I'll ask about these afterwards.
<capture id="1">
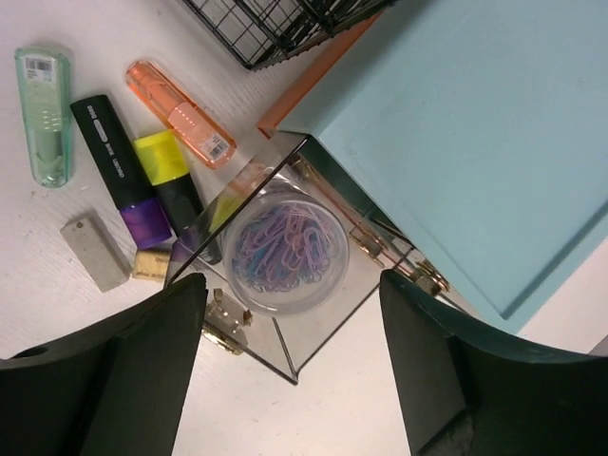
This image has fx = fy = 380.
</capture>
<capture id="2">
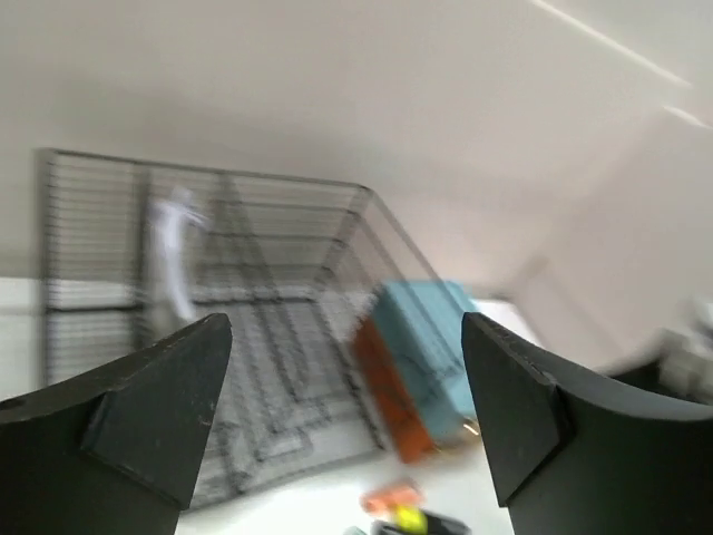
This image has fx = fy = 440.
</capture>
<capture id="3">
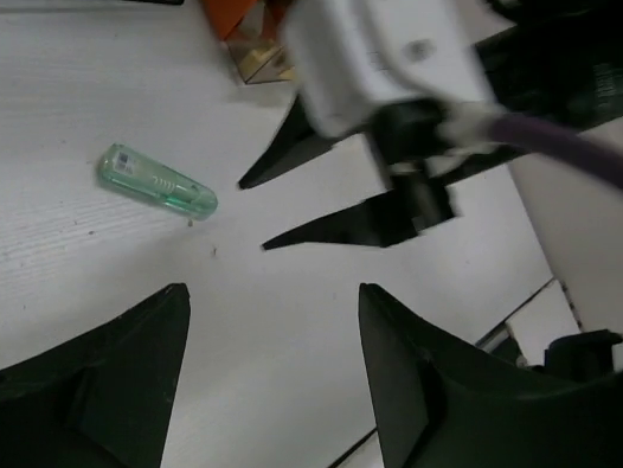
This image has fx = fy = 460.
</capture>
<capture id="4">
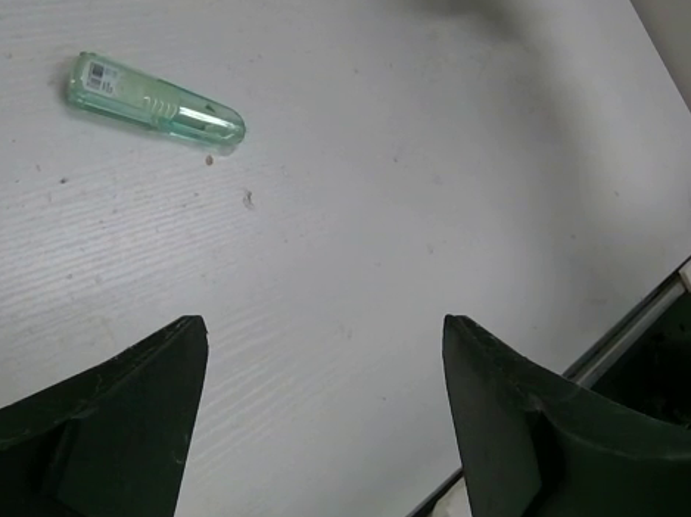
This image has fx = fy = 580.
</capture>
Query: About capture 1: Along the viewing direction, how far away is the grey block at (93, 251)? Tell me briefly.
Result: 264 mm or so.
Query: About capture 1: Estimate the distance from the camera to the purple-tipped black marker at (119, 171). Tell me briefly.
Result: Maybe 251 mm.
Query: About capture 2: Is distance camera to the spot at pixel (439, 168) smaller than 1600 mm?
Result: Yes
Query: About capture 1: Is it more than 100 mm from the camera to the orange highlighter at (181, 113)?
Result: Yes
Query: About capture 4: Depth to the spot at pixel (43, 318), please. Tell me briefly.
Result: It's roughly 230 mm from the lens.
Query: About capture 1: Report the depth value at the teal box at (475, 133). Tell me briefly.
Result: It's about 167 mm away.
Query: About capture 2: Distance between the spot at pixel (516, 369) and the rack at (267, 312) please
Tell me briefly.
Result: Straight line: 647 mm.
